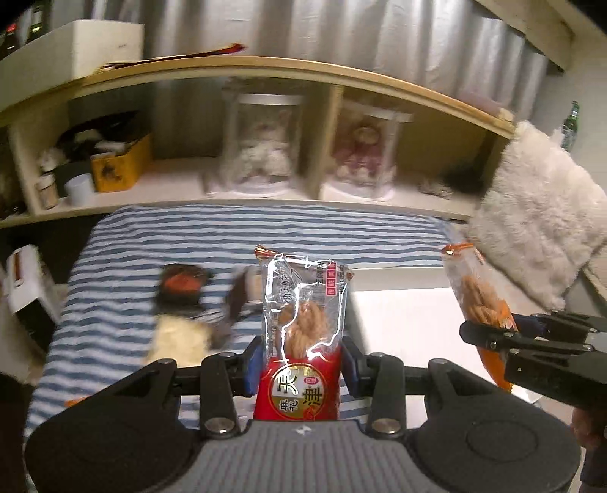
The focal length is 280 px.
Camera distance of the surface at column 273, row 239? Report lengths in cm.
About 49.9 centimeters
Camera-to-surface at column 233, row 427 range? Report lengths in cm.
About 6.0 centimeters
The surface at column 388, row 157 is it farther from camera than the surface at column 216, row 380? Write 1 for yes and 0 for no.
1
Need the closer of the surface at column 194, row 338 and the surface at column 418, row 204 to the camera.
The surface at column 194, row 338
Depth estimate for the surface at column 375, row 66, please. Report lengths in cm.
About 66.2 centimeters
